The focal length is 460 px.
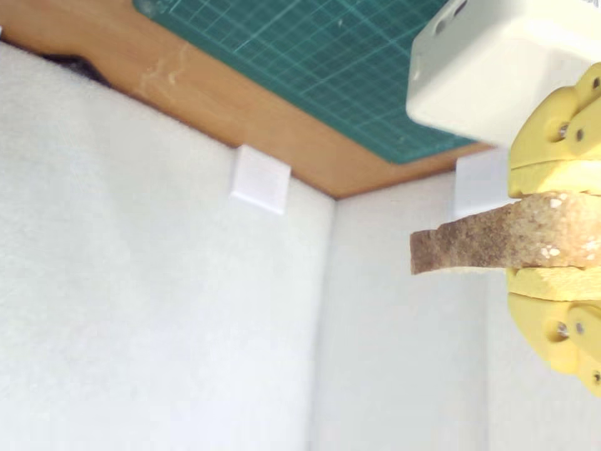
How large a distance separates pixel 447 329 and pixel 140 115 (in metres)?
0.369

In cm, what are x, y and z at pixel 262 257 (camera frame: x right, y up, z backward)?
(-4.4, -3.7, -54.7)

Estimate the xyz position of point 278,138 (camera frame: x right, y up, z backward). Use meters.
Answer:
(-0.024, 0.095, -0.503)

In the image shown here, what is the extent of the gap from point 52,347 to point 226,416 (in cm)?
20.2

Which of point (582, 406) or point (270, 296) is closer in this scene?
point (582, 406)

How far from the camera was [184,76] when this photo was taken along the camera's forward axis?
425 mm

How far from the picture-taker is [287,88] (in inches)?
16.27

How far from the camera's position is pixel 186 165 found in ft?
1.622

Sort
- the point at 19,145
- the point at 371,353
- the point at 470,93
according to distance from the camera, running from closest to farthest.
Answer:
the point at 470,93 → the point at 19,145 → the point at 371,353

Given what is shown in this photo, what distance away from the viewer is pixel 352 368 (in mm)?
528

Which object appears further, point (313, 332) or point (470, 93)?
point (313, 332)

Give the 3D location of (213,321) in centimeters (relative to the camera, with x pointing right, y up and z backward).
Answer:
(-9.5, -10.5, -49.7)

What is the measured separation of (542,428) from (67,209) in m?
0.439

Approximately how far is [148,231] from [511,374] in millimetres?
354

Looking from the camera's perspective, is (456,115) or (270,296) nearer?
(456,115)

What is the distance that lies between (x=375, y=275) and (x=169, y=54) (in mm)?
317

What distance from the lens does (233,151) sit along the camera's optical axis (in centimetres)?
53.6

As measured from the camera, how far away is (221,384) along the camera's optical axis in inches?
19.68

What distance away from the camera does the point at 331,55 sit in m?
0.368

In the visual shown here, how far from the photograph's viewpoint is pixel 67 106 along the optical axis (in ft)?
1.378

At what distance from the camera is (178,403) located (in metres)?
0.467

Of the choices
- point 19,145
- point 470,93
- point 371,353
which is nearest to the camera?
point 470,93

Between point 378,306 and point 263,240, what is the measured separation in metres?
0.151
